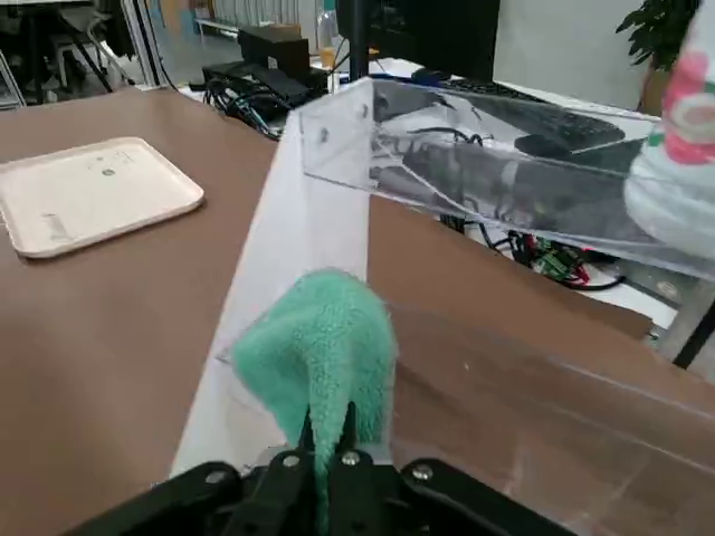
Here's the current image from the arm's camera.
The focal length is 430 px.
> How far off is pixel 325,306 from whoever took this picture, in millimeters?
Somewhere near 157 millimeters.
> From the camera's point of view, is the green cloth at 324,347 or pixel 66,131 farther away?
Probably pixel 66,131.
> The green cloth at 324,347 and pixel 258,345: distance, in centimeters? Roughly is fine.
3 centimeters or so.
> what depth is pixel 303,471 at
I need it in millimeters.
103 millimeters or so.
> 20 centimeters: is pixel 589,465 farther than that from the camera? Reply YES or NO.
YES.
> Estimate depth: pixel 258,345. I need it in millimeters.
Pixel 258,345 sits about 158 millimeters away.
